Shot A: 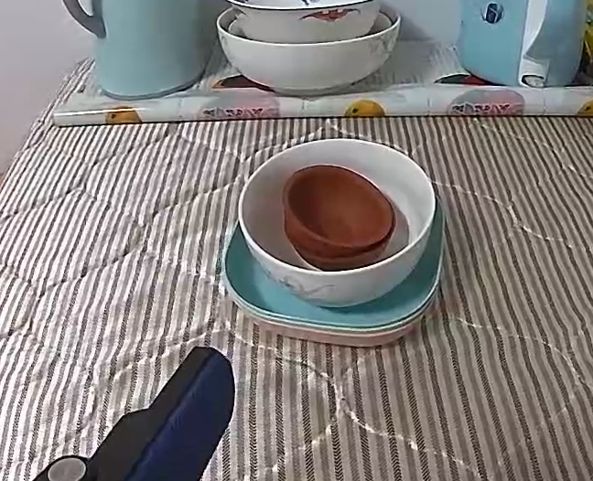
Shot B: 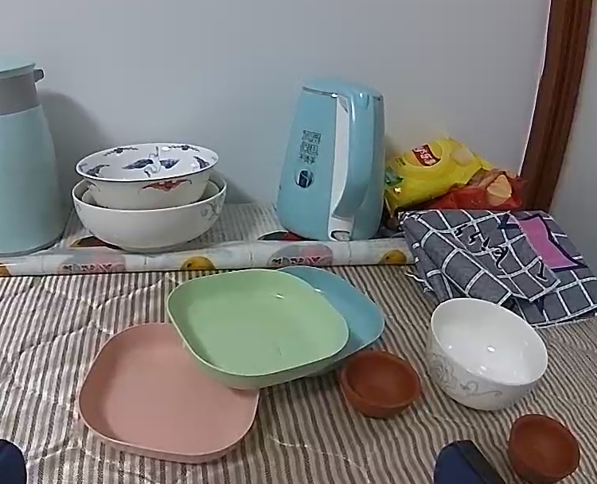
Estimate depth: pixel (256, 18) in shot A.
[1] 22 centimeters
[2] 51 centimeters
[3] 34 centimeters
[2]
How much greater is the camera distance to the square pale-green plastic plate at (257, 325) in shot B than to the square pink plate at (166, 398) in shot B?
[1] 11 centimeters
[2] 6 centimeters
[2]
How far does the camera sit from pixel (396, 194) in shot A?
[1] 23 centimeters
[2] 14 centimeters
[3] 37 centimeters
[3]
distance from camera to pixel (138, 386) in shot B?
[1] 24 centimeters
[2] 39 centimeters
[2]
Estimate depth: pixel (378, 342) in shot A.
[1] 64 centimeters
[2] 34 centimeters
[2]
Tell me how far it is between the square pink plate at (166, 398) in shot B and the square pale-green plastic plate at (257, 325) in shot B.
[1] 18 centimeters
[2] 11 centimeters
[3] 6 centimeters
[2]
